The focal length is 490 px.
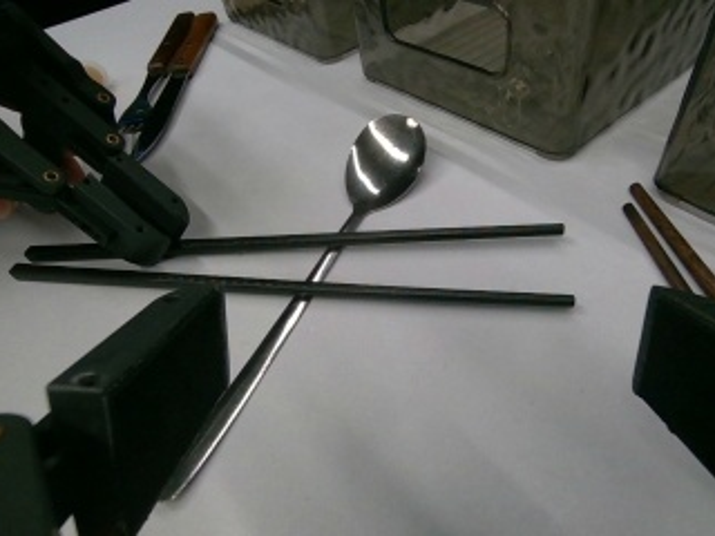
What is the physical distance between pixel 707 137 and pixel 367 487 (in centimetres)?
16.6

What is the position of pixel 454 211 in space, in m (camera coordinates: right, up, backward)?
(0.042, 0.025, -0.209)

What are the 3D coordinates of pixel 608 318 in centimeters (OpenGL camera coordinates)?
(8.5, -1.7, -15.9)

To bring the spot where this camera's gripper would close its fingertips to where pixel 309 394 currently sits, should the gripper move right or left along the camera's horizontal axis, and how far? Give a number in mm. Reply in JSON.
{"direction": "left", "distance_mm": 30}

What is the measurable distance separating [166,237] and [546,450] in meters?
0.168

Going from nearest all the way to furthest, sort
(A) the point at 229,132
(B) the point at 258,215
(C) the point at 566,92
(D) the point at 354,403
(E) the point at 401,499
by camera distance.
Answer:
(E) the point at 401,499, (D) the point at 354,403, (C) the point at 566,92, (B) the point at 258,215, (A) the point at 229,132

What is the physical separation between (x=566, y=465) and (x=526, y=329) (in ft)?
0.152

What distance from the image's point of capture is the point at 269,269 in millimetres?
205

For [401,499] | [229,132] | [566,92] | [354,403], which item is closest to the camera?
[401,499]

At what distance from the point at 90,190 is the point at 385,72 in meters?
0.171

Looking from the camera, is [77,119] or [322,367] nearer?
[322,367]

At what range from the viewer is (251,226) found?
0.226m

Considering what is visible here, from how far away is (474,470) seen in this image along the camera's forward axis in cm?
13.5

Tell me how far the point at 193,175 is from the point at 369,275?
0.128m

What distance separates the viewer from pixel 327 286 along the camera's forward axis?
0.188 m

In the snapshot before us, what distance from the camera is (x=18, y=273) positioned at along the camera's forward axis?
0.750 ft

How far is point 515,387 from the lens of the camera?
14.9 centimetres

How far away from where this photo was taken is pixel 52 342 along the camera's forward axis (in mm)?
199

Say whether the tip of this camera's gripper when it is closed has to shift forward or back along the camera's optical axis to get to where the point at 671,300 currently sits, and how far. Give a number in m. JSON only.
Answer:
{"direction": "back", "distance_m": 0.033}

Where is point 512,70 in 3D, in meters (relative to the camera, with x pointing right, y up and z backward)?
(0.068, 0.087, -0.210)

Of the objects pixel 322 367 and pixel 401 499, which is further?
pixel 322 367

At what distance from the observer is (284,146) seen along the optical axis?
0.267m

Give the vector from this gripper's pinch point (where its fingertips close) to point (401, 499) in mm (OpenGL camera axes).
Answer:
(-2, -58, -22)

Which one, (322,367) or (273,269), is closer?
(322,367)

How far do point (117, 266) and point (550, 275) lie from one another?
0.609 ft

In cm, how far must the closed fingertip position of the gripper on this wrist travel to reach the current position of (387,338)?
6.2

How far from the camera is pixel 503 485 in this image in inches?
5.15
